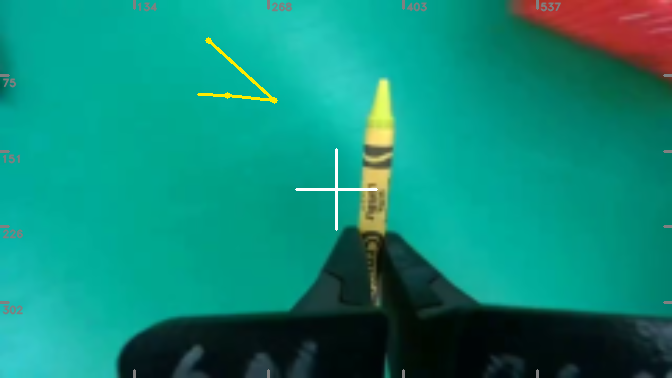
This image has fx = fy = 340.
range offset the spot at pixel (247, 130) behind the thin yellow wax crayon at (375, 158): 7.0cm.
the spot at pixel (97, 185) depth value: 16.2cm.
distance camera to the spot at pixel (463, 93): 16.8cm.
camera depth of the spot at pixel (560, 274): 17.6cm.
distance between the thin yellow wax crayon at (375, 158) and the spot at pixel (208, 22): 12.0cm.
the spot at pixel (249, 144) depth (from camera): 16.4cm.
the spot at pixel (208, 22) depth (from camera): 16.0cm.
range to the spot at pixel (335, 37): 16.3cm.
